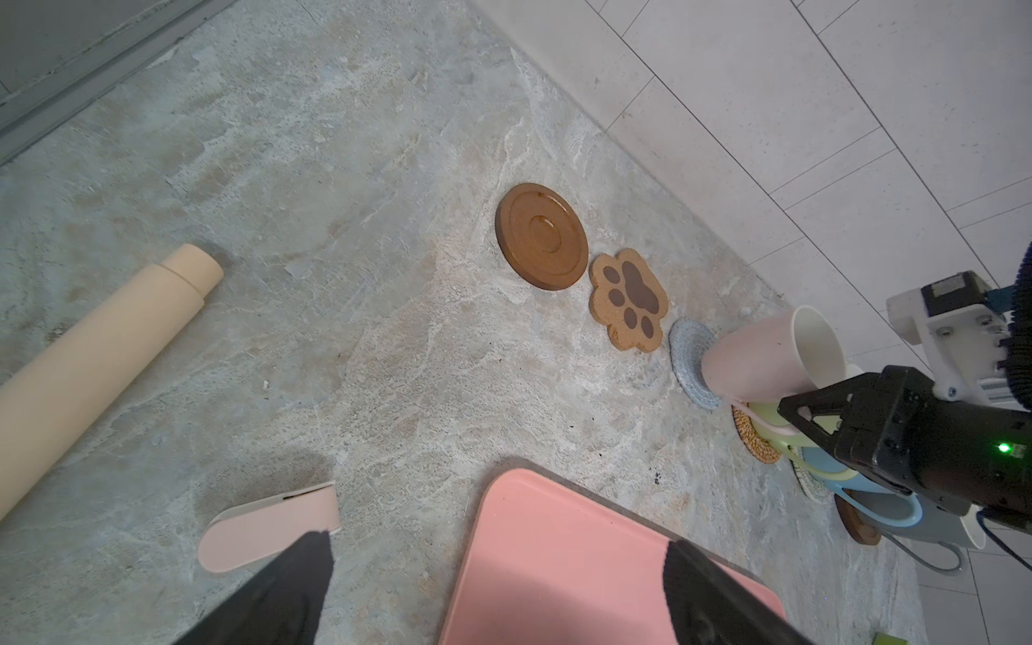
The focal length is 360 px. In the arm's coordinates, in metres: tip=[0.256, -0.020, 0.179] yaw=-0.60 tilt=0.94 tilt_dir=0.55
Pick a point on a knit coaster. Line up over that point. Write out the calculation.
Knit coaster: pixel (689, 357)
Going straight down, the gripper lands at: (374, 507)
Error right in the image ≈ 0.350 m
Error up in the image ≈ 0.145 m
Image right, in the arm's axes = (cos(yaw), sin(yaw)) = (cos(-0.60), sin(-0.60)) = (0.825, -0.565)
Image up, in the arm's axes = (-sin(yaw), cos(yaw)) = (0.565, 0.825)
Move = error right · image right + error up · image up = 0.350 · (0.825, -0.565) + 0.145 · (0.565, 0.825) = (0.371, -0.078) m
Goal = tip + move = (0.256, -0.020) + (0.371, -0.078) = (0.627, -0.098) m
Distance to move = √(0.371² + (-0.078)²) = 0.379 m
Already lined up (within 0.02 m)? 0.379 ≥ 0.02, so no
